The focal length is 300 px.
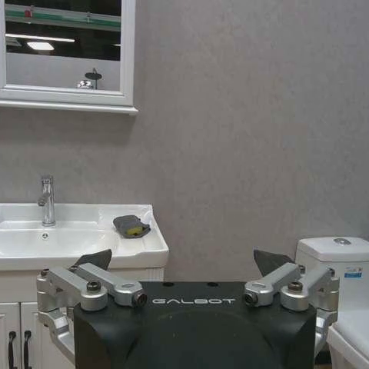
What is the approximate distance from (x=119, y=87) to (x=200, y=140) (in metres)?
0.40

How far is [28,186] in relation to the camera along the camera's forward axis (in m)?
1.17

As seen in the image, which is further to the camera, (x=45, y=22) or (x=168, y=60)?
(x=168, y=60)

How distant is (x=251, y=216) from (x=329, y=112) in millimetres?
581

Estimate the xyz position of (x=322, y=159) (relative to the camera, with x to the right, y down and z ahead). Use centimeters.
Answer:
(62.8, -11.4, 140.3)

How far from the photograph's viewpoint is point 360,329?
1163mm

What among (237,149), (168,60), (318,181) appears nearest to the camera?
(168,60)

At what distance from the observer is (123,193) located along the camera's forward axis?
4.100 ft

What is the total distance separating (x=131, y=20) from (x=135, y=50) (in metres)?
0.13

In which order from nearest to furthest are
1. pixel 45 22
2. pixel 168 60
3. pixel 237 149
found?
pixel 45 22 → pixel 168 60 → pixel 237 149

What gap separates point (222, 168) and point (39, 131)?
763mm

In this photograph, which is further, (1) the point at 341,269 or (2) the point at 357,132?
(2) the point at 357,132

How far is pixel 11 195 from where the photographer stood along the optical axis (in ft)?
3.80

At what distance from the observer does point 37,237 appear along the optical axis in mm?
1076

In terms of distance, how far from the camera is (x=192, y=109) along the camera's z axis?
1.25 metres

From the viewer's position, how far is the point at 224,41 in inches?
48.64

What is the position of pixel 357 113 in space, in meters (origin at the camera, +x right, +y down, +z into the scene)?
(0.782, -0.320, 1.399)

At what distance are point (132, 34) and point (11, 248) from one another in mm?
885

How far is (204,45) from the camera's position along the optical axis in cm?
122.2

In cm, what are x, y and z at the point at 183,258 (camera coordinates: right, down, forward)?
(-0.7, 33.3, 134.9)

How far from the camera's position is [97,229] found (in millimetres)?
1130

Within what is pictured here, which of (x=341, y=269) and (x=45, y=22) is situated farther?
(x=341, y=269)

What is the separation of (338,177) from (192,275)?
0.82 meters
